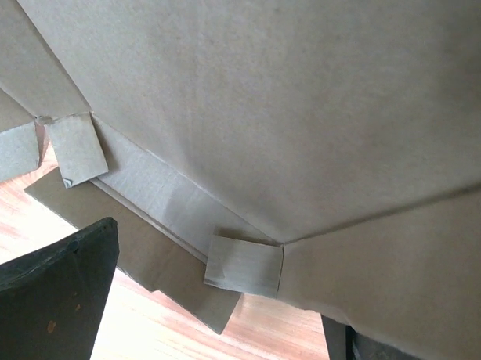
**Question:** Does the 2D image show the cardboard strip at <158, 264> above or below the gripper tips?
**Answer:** Below.

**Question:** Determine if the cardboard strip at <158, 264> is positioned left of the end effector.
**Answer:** Yes.

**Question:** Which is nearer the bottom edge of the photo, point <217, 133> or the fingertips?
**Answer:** The fingertips.

